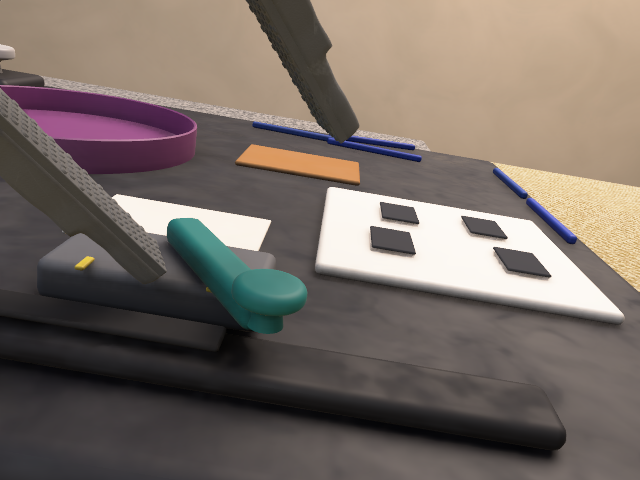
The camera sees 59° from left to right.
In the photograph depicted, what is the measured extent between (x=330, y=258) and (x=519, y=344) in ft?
0.369

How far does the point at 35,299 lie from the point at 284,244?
0.558 feet

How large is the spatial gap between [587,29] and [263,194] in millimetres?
2268

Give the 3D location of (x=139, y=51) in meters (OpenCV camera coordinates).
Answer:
(-0.758, -0.792, 2.381)

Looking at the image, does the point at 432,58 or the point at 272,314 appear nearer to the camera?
the point at 272,314

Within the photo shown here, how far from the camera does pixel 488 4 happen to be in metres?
2.252

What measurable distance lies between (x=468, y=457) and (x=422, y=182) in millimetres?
425

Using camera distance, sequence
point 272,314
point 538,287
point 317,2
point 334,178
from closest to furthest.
1. point 272,314
2. point 538,287
3. point 334,178
4. point 317,2

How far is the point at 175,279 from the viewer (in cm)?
24.6

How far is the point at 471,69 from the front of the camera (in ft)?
7.667

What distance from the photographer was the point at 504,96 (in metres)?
2.366

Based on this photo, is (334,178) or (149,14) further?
(149,14)

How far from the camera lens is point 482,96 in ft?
7.777

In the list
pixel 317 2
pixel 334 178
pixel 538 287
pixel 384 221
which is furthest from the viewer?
pixel 317 2

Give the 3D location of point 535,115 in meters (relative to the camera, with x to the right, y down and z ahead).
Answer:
(0.907, -0.524, 2.385)

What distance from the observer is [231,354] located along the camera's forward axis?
0.213 metres

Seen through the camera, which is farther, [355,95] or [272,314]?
[355,95]

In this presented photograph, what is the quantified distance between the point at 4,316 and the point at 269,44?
7.540 feet

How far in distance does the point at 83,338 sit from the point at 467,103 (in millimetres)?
2368

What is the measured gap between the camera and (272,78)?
239.0cm

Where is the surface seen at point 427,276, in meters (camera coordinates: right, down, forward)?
(0.062, 0.021, 0.328)

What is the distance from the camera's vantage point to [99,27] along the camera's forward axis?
7.733ft

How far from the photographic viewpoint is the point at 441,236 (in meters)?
0.404
